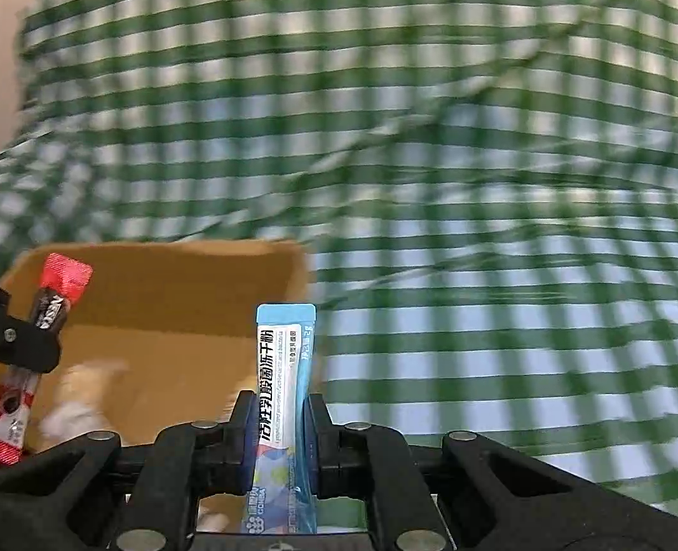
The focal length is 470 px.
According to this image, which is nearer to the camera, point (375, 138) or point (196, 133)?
point (375, 138)

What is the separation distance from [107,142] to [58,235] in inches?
6.75

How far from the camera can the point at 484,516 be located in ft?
0.216

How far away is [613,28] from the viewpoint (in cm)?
51.3

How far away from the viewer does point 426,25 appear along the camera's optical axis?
54.6cm

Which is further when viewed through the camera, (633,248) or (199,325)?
(633,248)

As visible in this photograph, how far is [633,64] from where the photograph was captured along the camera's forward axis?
526mm

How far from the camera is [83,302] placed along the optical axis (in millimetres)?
429

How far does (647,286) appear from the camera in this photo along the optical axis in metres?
0.451

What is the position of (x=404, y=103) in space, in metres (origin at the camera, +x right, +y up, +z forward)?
(0.088, 0.220, 0.583)

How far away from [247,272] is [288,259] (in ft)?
0.129

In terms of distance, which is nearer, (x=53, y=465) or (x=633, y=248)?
(x=53, y=465)

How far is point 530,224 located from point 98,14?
2.199ft

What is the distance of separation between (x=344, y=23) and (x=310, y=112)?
0.428 ft

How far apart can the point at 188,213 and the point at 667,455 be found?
24.69 inches

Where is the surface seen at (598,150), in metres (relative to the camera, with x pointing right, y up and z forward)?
(0.361, 0.172, 0.569)

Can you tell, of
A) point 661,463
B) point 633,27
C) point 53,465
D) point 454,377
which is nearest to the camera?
point 53,465

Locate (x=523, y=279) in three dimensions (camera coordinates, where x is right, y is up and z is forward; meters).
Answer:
(0.199, -0.003, 0.485)

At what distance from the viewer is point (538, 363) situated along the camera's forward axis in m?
0.400

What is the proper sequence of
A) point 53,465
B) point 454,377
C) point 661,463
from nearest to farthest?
point 53,465 < point 661,463 < point 454,377

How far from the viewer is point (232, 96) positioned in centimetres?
60.5

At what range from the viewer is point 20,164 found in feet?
1.764

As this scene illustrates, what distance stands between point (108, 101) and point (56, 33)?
0.158 m
